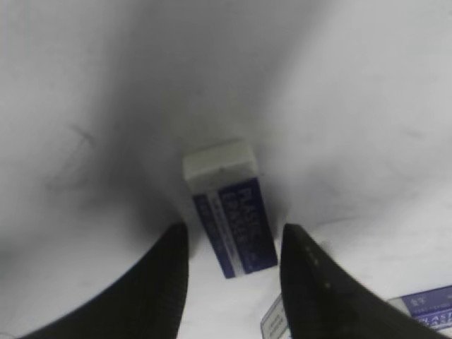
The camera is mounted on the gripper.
Question: How far is the eraser seen at [220, 173] from the end of the gripper fingers?
Answer: roughly 3.7 cm

